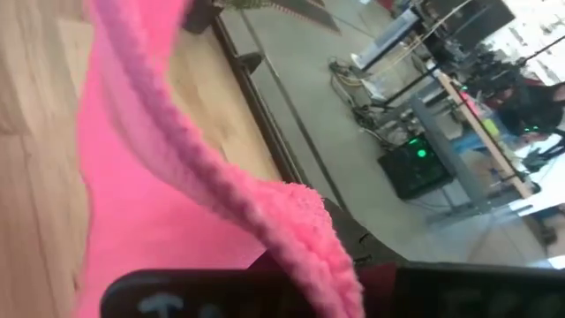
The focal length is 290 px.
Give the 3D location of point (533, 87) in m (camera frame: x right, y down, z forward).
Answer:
(2.399, -0.695, 2.731)

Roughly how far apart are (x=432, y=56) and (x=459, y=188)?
4.330 feet

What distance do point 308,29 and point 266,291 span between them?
3669mm

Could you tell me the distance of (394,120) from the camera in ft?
10.003

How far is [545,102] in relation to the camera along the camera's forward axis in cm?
268.8

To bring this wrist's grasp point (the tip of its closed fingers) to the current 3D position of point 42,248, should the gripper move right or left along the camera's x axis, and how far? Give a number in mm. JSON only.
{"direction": "left", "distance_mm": 224}

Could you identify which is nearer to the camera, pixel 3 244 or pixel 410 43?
pixel 3 244

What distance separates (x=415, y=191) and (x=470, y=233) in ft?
4.448

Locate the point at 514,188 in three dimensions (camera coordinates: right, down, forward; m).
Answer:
(1.888, 0.234, 2.330)

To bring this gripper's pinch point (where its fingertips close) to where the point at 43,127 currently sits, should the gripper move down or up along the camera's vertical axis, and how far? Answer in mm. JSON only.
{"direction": "up", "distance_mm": 53}

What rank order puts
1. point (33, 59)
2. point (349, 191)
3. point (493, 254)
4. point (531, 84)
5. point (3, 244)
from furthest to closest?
point (493, 254), point (531, 84), point (349, 191), point (33, 59), point (3, 244)

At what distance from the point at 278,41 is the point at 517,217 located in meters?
4.682

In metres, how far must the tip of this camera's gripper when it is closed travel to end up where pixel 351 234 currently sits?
0.035

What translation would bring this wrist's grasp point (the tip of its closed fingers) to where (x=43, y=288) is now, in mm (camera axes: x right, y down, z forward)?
(-212, 89, 129)

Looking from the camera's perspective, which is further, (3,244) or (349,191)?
(349,191)

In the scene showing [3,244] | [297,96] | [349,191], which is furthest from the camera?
[297,96]

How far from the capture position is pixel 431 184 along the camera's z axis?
8.244 ft

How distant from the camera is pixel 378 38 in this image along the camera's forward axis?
11.372 feet

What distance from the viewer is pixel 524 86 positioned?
2.742m

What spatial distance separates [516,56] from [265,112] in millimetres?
3659

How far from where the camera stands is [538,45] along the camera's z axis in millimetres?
2949

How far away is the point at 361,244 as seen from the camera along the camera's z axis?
70mm

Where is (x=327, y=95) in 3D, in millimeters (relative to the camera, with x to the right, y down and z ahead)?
(412, -622, 2778)

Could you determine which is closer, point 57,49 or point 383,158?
point 57,49

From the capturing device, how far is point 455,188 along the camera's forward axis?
8.830 feet

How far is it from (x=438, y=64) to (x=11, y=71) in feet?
10.918

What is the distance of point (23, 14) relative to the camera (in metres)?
0.347
